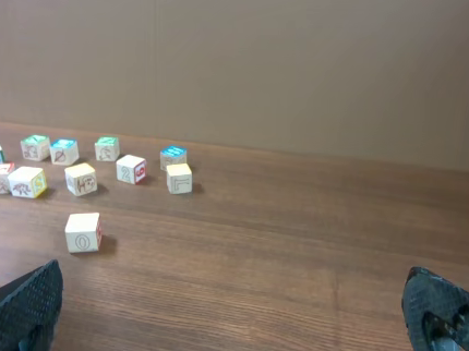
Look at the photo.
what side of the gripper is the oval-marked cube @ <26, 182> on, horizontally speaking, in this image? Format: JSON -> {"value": "left"}
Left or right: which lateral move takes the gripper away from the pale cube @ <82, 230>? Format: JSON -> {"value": "right"}
